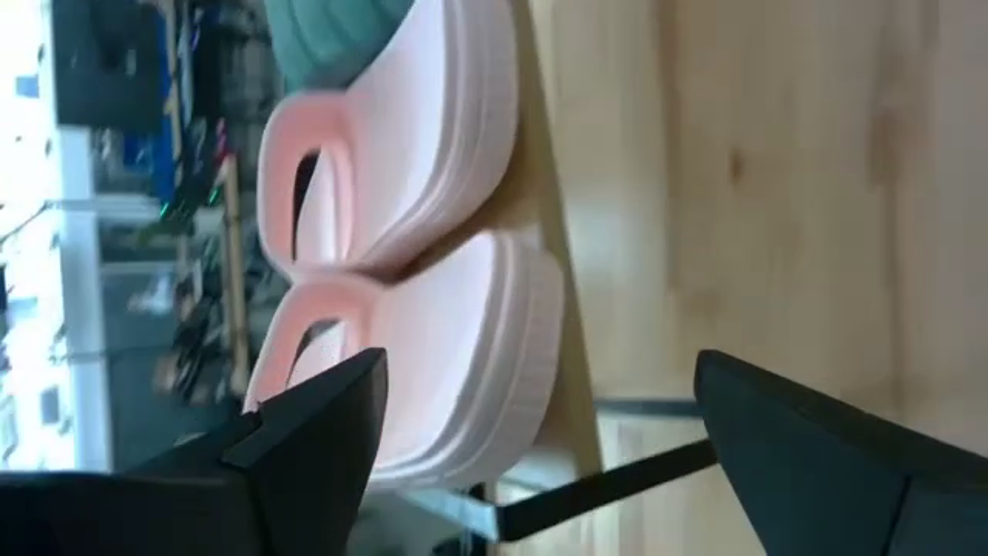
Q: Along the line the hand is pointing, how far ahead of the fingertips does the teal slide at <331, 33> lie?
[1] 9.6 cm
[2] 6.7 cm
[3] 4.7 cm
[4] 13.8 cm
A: [4] 13.8 cm
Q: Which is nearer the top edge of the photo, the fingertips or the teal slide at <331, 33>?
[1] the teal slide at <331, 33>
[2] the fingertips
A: [1] the teal slide at <331, 33>
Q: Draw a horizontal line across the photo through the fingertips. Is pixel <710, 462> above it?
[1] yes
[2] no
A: [2] no
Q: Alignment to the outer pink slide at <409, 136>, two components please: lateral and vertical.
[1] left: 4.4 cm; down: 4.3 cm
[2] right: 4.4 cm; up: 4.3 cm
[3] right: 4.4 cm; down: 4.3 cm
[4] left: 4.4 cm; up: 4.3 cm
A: [4] left: 4.4 cm; up: 4.3 cm
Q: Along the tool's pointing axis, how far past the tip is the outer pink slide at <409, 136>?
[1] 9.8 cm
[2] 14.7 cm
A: [1] 9.8 cm
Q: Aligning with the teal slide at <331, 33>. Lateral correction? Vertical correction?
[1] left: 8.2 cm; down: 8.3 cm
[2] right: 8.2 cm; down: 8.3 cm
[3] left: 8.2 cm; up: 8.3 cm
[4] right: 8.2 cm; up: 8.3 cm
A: [3] left: 8.2 cm; up: 8.3 cm
